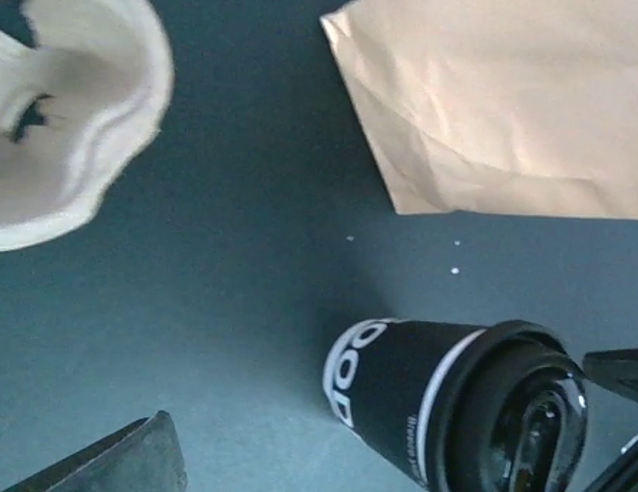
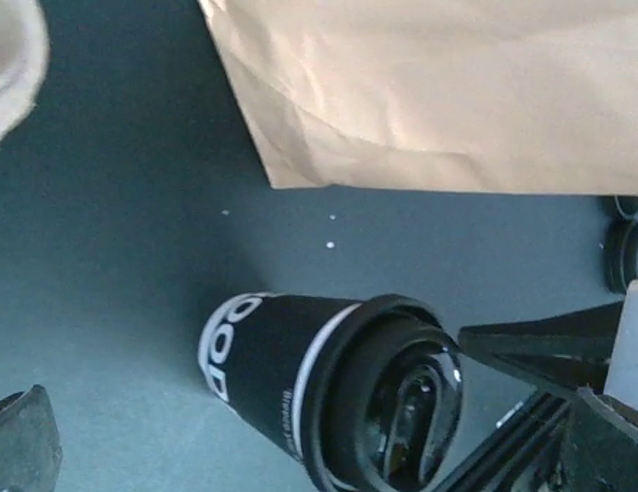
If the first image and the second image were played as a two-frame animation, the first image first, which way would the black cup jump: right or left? Left.
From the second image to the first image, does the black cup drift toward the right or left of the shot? Right.
